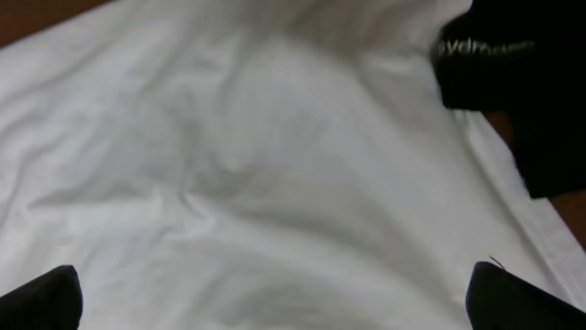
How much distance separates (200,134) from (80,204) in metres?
0.103

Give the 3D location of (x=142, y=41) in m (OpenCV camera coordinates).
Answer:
(-0.102, -0.083, 0.258)

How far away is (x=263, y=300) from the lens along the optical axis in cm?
25.2

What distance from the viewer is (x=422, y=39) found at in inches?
9.26

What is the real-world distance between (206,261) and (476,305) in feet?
0.625

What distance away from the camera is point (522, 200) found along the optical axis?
9.06 inches

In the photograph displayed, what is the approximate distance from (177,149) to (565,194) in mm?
232

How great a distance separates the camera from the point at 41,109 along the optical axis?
27.2cm

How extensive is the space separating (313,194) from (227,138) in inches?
2.57

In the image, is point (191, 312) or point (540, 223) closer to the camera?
point (540, 223)

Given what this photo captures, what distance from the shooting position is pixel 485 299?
92 millimetres

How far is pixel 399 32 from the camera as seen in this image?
0.237 meters

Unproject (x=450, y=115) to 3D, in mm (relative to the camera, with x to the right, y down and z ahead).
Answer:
(92, -29, 235)

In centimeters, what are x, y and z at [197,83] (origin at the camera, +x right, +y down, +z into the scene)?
(-6.3, -5.4, 25.4)

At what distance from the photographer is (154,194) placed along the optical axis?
260 mm

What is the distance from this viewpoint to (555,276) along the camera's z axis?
0.230 meters

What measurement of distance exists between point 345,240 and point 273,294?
0.186 feet

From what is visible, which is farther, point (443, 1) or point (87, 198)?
point (87, 198)

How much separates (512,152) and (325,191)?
0.109 m

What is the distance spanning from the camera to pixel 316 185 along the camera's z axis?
0.245 m

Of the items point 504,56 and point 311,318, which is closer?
point 504,56
